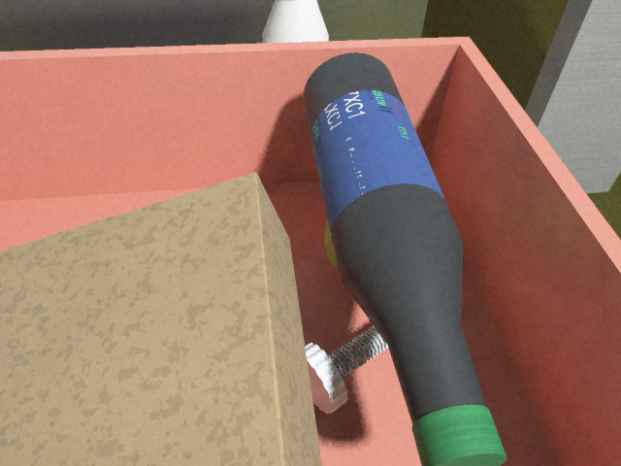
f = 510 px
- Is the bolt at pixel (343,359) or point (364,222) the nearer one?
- point (364,222)
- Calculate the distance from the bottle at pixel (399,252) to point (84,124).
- ~10.2 inches
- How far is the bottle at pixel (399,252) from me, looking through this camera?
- ~8.4 inches
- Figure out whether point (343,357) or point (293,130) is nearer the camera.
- point (343,357)
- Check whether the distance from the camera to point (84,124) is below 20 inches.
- yep
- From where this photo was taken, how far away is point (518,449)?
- ~10.9 inches
